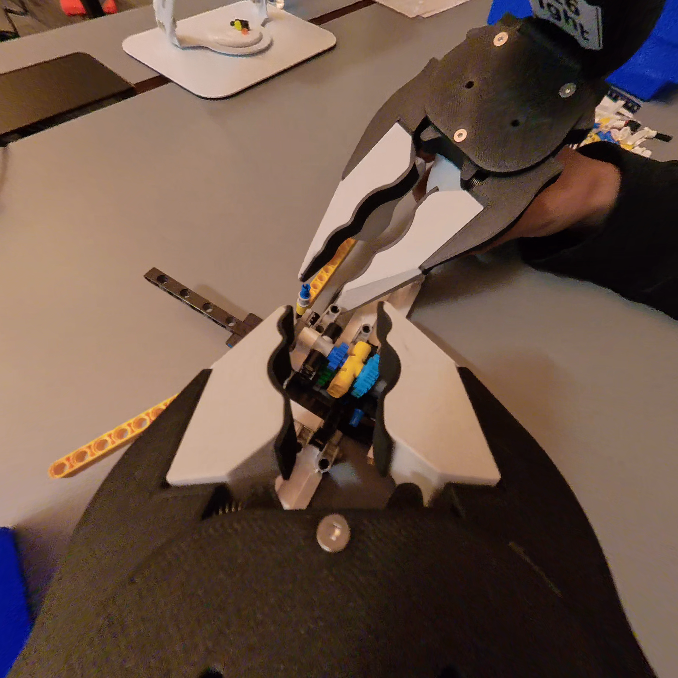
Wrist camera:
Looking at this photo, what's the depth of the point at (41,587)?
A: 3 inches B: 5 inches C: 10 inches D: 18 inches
B

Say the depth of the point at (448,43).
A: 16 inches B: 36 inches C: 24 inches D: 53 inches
A

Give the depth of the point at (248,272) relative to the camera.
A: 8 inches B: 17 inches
A

